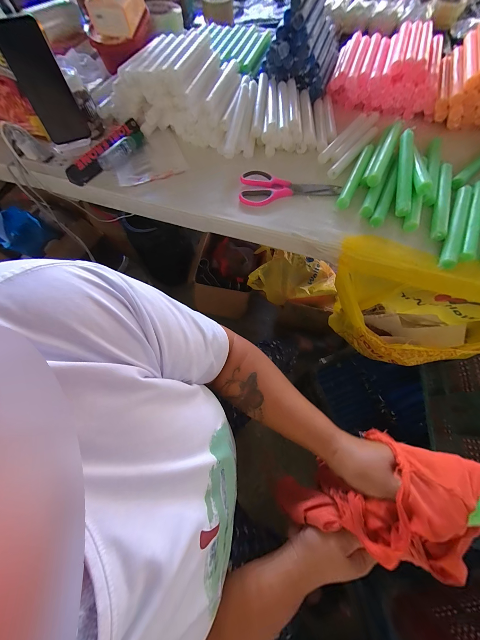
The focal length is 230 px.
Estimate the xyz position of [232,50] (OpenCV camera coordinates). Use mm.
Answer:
(-21, -758, 638)

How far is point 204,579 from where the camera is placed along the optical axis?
0.588 feet

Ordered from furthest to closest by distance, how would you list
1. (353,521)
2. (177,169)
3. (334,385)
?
(334,385) → (177,169) → (353,521)

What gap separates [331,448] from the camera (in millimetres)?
273

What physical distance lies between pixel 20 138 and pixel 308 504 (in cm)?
83.1

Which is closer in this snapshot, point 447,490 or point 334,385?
point 447,490

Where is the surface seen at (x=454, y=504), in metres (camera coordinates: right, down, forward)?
(0.197, 0.170, 0.209)

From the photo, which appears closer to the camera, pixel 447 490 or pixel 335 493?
pixel 447 490

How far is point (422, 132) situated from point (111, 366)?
0.86m

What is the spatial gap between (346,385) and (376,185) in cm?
71.1

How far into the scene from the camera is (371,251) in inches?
15.74

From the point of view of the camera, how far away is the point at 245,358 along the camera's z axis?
322 mm

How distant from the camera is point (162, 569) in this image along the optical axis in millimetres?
142

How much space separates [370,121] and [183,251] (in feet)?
2.71

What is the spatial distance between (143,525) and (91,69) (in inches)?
42.28

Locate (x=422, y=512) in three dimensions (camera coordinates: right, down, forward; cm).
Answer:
(17.2, 18.2, 21.4)

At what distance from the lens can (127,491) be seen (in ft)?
0.50

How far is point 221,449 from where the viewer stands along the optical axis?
23.3cm

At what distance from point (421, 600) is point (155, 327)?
85.5 cm

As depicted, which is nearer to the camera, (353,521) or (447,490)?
(447,490)

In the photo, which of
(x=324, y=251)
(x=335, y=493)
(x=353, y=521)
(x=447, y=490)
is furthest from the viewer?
(x=324, y=251)

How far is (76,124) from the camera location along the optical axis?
537mm

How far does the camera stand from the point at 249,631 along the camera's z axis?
23.7cm
